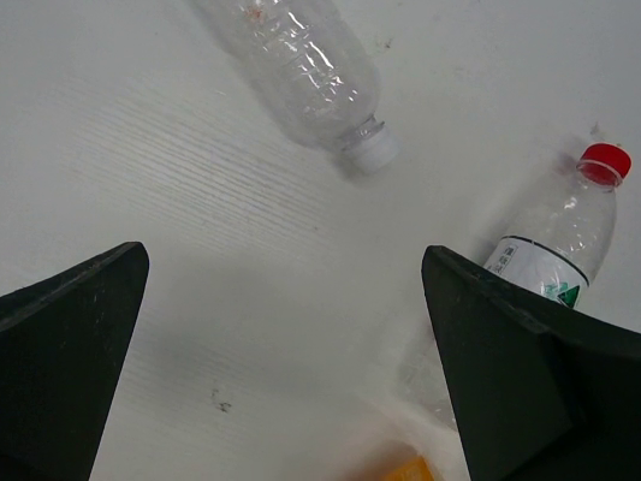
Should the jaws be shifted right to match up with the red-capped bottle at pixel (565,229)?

yes

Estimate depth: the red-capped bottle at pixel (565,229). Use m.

0.313

